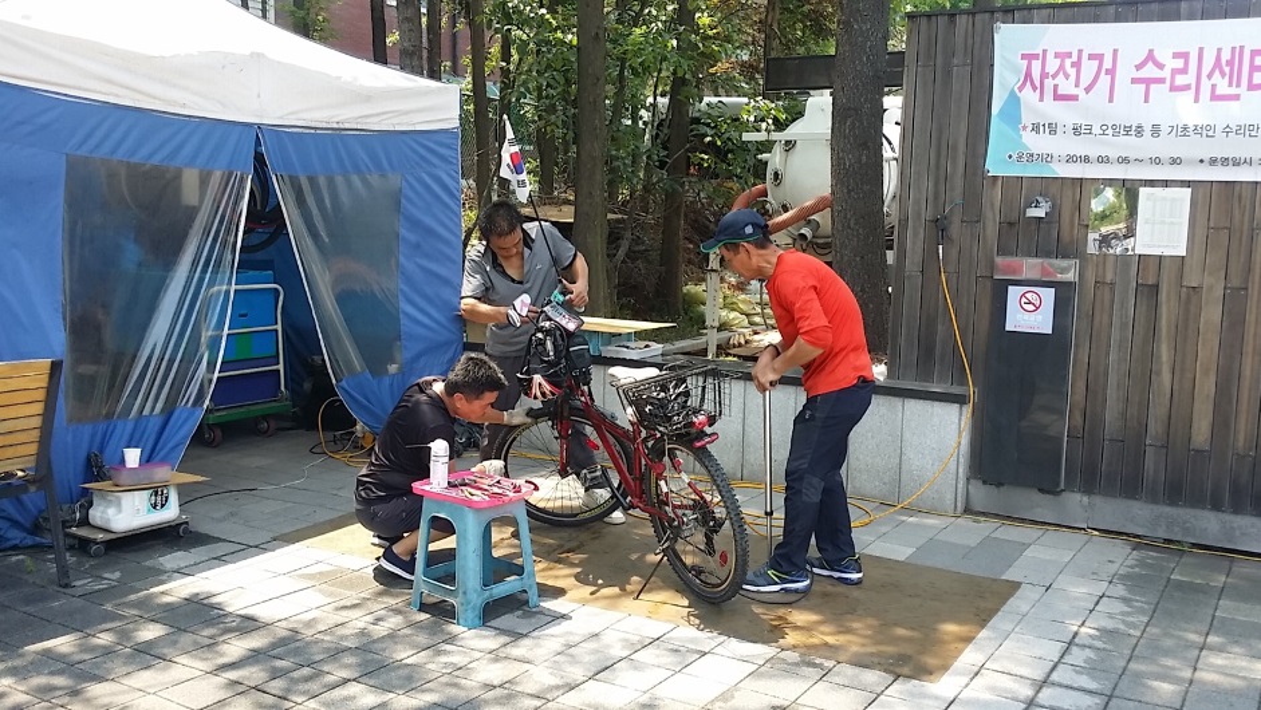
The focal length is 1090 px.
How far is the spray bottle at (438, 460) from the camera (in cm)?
431.2
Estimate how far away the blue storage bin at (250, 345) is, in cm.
740.2
